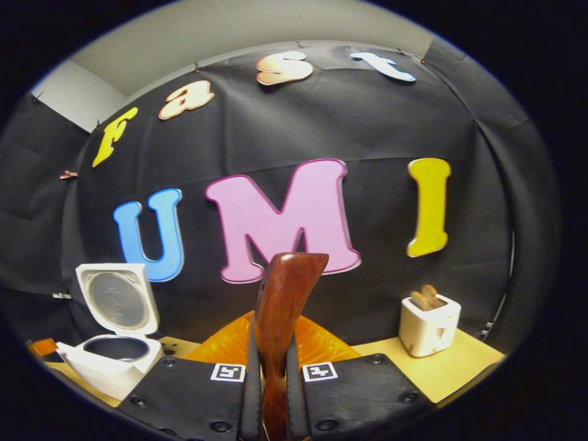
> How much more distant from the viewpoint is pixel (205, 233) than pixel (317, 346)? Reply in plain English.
Measured from the camera, pixel (205, 233) sits behind pixel (317, 346) by 39.3 cm.
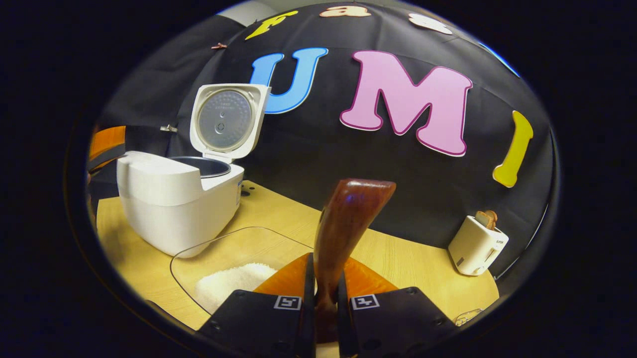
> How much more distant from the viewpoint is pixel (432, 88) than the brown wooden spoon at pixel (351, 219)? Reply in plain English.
Measured from the camera, pixel (432, 88) sits behind the brown wooden spoon at pixel (351, 219) by 21.5 cm.
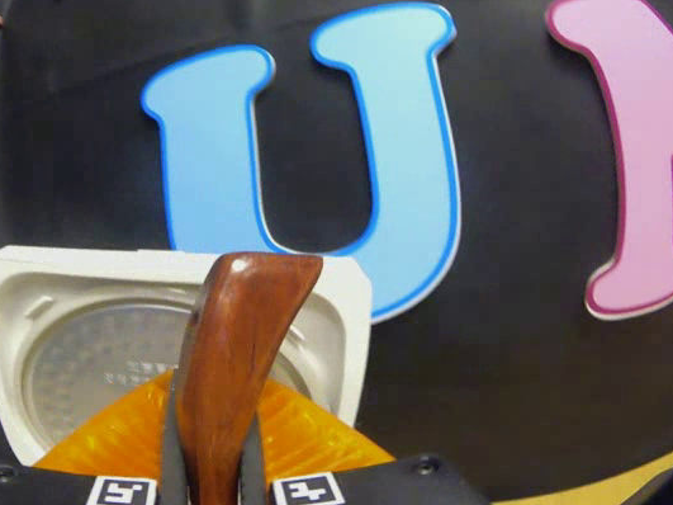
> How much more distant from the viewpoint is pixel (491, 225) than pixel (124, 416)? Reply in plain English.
Measured from the camera, pixel (491, 225) sits behind pixel (124, 416) by 21.7 cm.
